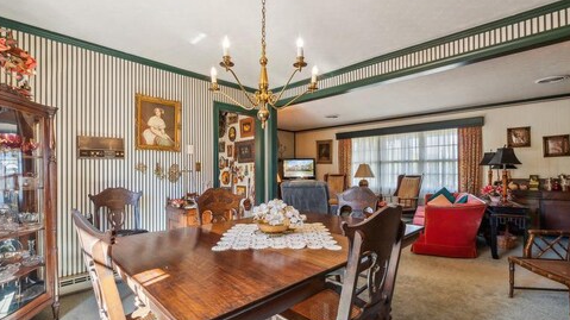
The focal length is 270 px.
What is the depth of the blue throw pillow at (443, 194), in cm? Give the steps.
Edges: (430, 197), (455, 199)
Real size ≈ 36.5 cm
Size in pixels = sqrt((455 - 430)^2 + (199 - 197)^2) = 25 px
Distance = focal length * real size / size in pixels = 270 * 36.5 / 25 = 394.2 cm
